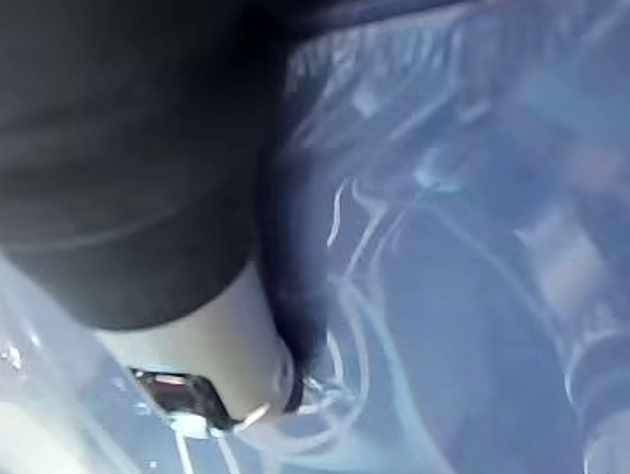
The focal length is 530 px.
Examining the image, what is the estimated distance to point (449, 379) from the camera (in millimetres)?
82

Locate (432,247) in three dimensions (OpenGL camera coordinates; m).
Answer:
(0.015, -0.001, -0.069)

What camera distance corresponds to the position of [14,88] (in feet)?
0.218

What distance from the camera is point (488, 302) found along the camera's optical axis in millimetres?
72

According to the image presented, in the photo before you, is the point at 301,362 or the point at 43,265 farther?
the point at 301,362

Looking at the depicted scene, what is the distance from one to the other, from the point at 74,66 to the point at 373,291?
0.154 ft

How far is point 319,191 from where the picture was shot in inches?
2.66

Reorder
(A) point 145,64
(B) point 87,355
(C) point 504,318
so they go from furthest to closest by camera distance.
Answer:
(B) point 87,355 > (C) point 504,318 > (A) point 145,64

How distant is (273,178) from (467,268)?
0.027 metres

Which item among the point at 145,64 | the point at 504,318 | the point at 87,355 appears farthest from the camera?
the point at 87,355

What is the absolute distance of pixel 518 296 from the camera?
0.070 m

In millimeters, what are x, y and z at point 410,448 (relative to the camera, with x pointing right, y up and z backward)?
(17, -37, -94)

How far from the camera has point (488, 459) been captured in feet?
0.296

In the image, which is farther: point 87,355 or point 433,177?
point 87,355

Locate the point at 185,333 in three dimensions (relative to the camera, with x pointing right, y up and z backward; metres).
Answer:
(-0.018, -0.013, -0.071)

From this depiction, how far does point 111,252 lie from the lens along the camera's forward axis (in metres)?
0.062

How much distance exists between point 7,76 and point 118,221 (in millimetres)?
26

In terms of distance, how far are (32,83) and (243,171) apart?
3.0 centimetres

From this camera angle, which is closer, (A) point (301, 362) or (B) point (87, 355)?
(A) point (301, 362)

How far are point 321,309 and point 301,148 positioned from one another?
2.7 centimetres

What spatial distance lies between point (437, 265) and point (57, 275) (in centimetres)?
4.9

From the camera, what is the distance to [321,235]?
7.2 cm

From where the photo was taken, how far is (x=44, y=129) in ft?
0.207
